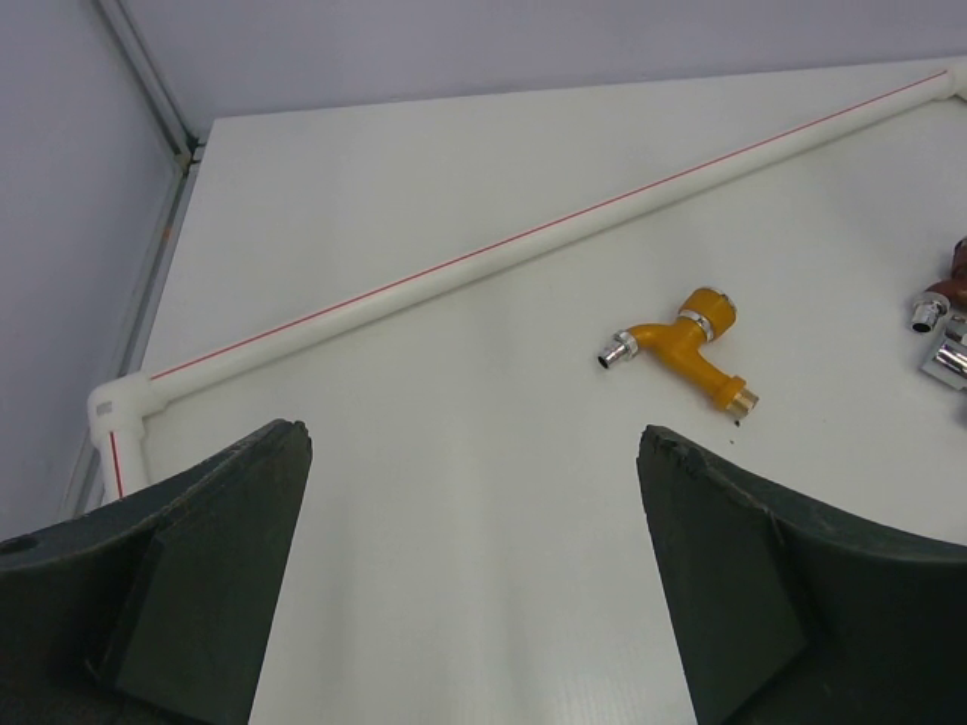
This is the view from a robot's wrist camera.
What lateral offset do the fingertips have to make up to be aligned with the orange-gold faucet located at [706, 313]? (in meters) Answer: right by 0.172 meters
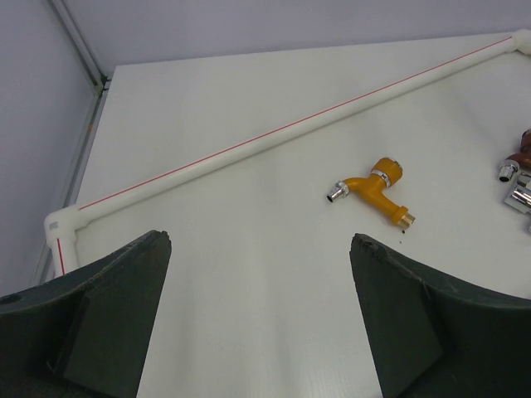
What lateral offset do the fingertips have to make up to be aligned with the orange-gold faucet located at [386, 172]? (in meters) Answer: right by 0.169 meters
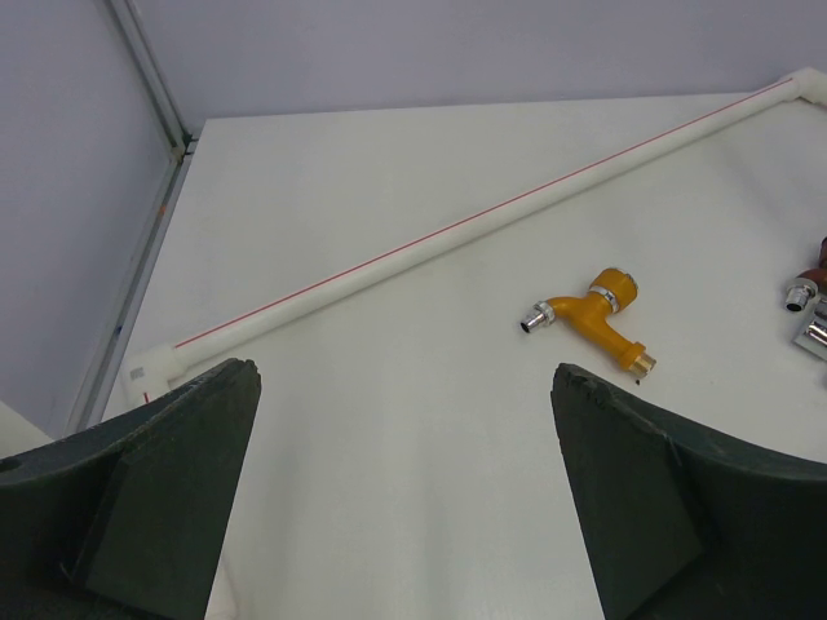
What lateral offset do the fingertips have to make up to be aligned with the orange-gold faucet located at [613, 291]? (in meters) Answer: right by 0.183 meters
